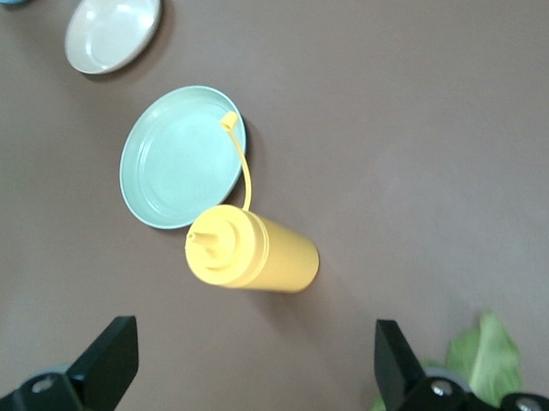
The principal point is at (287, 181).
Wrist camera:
in camera coordinates (x right, y down, z forward), what is the position of the leaf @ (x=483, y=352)? use metres. [0.166, 0.145, 0.339]
Give three numbers, x, y, z, in metres: the position of the yellow bottle relative to the camera, with axes x right, y down, z forward. [-0.036, 0.048, 0.294]
